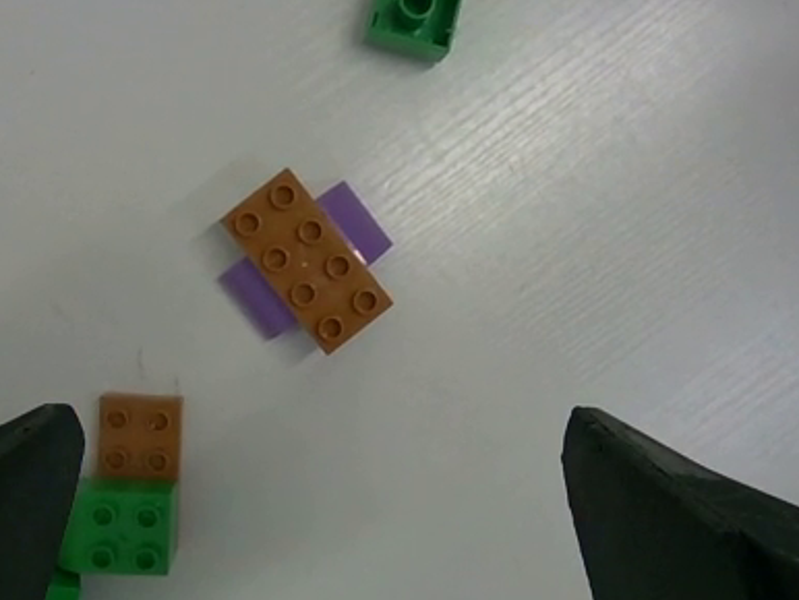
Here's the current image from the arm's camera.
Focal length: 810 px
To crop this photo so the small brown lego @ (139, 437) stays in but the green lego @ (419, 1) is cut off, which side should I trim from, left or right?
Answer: right
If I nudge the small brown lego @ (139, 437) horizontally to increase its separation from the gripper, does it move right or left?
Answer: left
